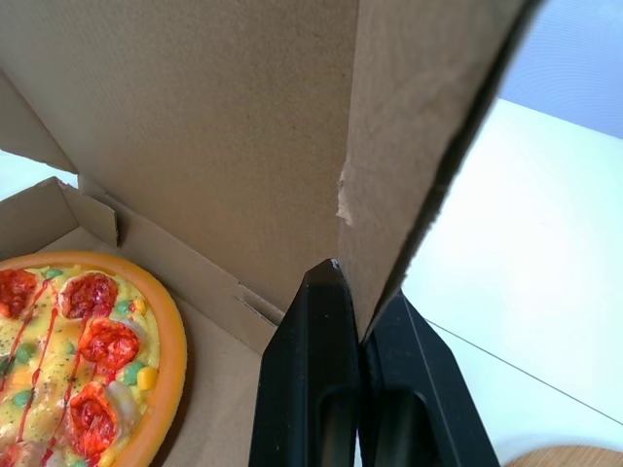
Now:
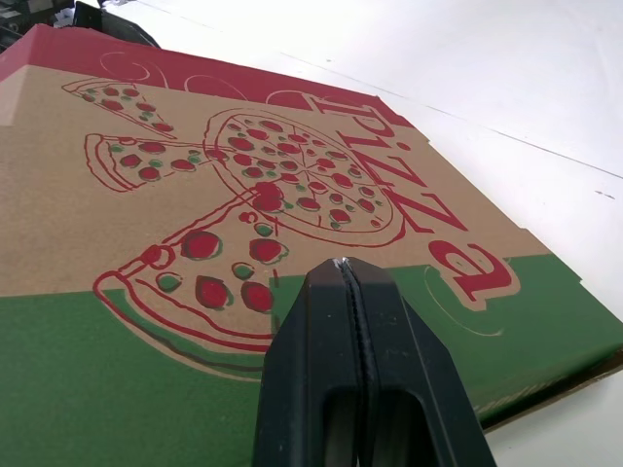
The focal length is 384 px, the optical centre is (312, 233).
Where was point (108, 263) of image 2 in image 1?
out of view
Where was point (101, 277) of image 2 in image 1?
out of view
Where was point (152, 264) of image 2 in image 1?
out of view
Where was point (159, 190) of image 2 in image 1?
out of view
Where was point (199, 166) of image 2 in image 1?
out of view
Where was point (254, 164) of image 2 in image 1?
out of view
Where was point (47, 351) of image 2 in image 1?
out of view
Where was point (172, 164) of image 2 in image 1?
out of view
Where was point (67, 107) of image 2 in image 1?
out of view
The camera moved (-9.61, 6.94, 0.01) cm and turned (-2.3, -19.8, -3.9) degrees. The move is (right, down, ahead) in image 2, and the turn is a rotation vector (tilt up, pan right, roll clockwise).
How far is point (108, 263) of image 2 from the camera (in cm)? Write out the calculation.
In image 1: out of view, so can't triangulate
Depth ≈ 9.6 cm
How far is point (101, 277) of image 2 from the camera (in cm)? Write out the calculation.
In image 1: out of view, so can't triangulate
Depth ≈ 9.2 cm
